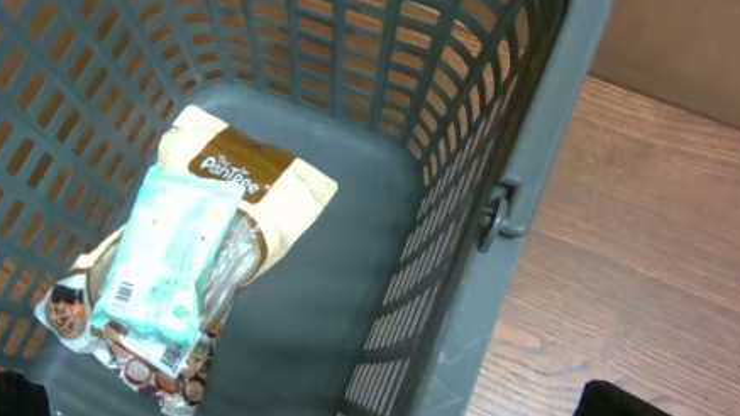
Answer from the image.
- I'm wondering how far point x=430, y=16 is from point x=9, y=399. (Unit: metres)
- The distance is about 0.305 m.
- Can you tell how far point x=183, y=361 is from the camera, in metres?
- 0.390 m, roughly.
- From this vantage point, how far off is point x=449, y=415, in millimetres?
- 187 mm.
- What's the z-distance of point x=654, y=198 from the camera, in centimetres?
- Close to 51.1 cm.
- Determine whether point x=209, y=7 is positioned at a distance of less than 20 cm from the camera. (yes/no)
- no
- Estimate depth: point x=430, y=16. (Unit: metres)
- The depth is 0.333 m.
